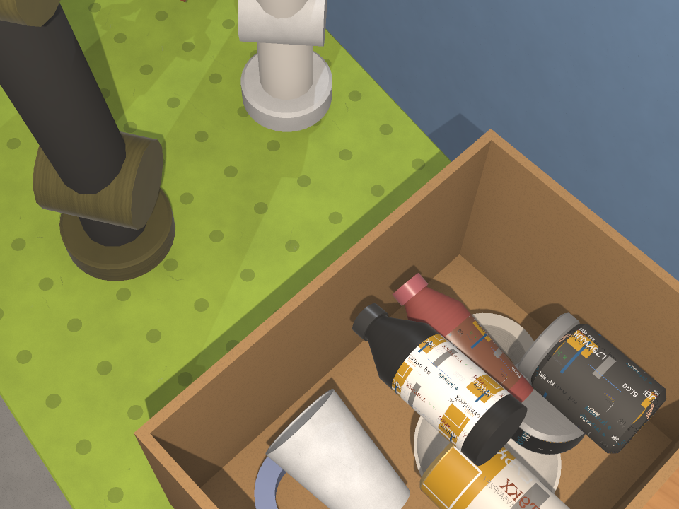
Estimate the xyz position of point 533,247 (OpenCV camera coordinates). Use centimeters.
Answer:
(18.2, -0.6, 95.2)

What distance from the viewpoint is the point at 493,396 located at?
2.550 feet

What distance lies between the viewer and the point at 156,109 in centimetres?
116.2

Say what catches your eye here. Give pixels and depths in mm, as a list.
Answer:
- bottle [441, 384]: 786 mm

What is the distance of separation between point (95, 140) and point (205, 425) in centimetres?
25.8

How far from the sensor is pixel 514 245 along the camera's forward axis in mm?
977

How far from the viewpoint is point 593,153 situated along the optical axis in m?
1.425

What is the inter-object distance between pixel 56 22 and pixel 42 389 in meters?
0.423

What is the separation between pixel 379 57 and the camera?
1816mm

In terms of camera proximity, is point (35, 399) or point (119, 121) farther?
point (119, 121)

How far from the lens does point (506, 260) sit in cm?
100.9

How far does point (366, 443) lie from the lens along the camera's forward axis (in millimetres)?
883

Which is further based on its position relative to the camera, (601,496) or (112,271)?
(112,271)

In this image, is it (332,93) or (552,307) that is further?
(332,93)

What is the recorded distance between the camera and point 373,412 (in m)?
0.996

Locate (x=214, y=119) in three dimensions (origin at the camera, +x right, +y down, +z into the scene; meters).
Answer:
(-0.142, -0.155, 1.157)

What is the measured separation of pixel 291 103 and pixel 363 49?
76.1 centimetres

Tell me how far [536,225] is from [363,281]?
0.168 m
